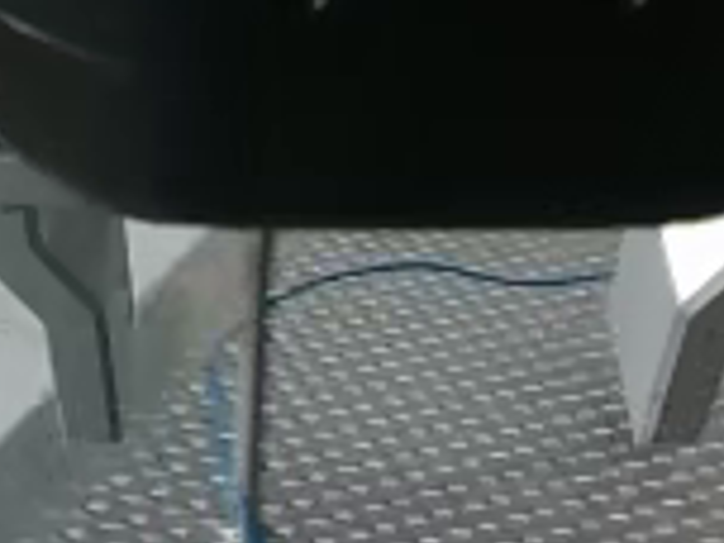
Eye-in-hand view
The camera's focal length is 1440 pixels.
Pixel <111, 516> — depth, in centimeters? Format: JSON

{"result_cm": 61.6}

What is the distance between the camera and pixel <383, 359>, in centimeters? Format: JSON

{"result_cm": 73.4}

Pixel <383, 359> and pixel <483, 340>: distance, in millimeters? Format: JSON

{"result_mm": 57}

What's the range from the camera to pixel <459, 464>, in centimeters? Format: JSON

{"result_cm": 66.3}

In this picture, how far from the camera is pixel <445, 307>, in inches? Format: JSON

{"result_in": 30.7}

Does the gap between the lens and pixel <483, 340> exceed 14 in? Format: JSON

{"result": true}

